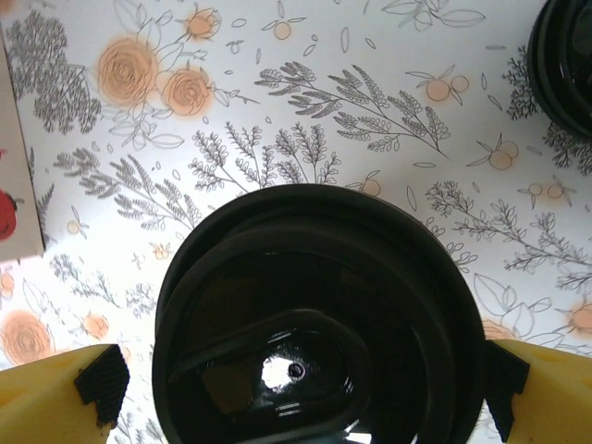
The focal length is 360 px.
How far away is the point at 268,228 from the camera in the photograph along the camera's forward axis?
9.0cm

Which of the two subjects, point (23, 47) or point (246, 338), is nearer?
point (246, 338)

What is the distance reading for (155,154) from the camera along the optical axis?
0.715 feet

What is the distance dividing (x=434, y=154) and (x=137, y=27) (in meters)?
0.19

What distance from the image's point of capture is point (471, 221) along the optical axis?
188 mm

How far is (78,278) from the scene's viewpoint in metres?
0.24

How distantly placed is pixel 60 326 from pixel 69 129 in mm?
131

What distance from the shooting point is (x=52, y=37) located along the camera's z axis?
0.737 ft

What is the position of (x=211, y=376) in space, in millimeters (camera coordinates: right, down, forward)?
(-24, 42, 97)

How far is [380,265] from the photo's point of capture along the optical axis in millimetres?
83

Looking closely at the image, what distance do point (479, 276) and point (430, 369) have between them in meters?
0.12

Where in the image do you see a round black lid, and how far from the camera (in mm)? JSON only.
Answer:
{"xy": [314, 314], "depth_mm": 88}

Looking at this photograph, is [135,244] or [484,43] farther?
[135,244]

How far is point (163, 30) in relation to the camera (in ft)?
0.69

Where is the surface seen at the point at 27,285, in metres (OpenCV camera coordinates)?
(-0.185, 0.043, 0.244)

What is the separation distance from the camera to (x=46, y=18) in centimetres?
22.4

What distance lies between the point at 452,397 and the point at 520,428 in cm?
1.4
